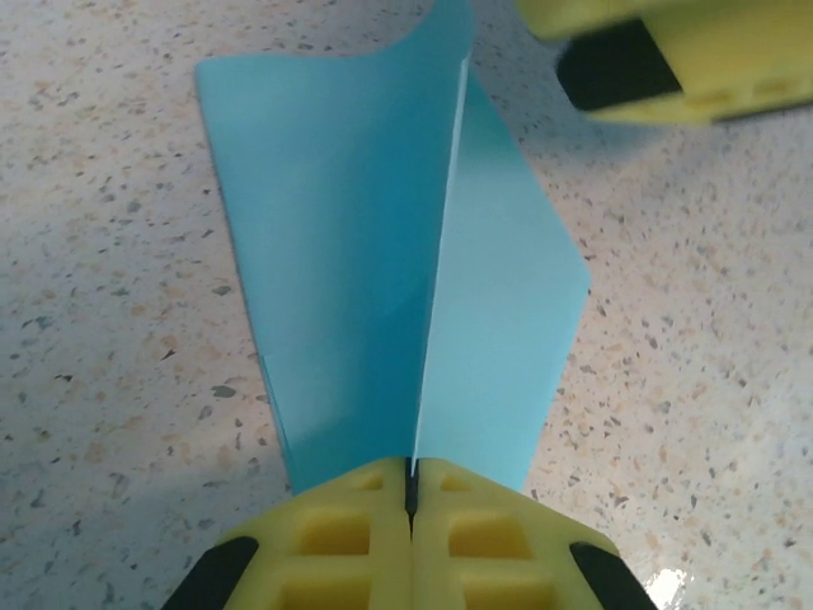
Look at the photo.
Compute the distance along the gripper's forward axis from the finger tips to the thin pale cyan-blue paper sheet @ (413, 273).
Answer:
around 5.8cm
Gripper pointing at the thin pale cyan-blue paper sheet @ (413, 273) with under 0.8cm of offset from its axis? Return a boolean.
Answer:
false
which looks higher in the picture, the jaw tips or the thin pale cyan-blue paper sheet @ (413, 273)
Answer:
the thin pale cyan-blue paper sheet @ (413, 273)
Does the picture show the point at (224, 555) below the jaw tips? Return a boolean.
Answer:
true
